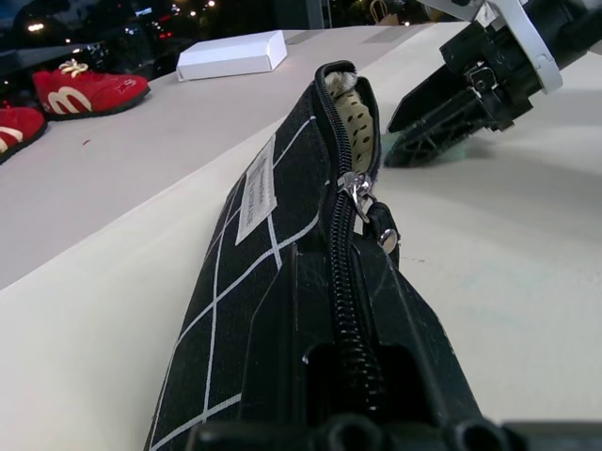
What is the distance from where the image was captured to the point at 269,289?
76 mm

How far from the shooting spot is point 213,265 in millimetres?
169

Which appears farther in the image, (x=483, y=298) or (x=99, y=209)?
(x=99, y=209)

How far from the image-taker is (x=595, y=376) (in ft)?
0.444

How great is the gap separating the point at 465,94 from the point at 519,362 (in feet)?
0.526

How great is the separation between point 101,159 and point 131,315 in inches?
10.59

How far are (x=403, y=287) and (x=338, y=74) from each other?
0.122 meters

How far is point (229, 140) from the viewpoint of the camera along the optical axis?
0.380 meters

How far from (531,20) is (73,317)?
310mm

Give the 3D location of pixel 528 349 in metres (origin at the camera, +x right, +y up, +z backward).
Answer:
(0.092, -0.050, -0.147)

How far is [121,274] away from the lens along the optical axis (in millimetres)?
235

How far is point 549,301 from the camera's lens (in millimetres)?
162

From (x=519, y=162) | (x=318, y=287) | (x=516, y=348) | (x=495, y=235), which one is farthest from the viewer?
(x=519, y=162)

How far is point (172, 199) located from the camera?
301 millimetres

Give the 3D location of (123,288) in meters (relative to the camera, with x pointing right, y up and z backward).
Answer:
(-0.106, -0.038, -0.222)

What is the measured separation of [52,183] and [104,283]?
214 mm

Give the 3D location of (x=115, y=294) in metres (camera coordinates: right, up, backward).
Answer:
(-0.110, -0.041, -0.220)

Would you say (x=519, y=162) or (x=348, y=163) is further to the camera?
(x=519, y=162)

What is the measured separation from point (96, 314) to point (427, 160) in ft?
0.774

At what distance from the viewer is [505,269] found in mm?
181

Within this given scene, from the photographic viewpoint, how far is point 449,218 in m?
0.218

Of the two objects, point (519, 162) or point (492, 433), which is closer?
point (492, 433)

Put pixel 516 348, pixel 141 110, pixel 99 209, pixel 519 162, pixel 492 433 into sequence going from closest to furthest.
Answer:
pixel 492 433, pixel 516 348, pixel 519 162, pixel 99 209, pixel 141 110
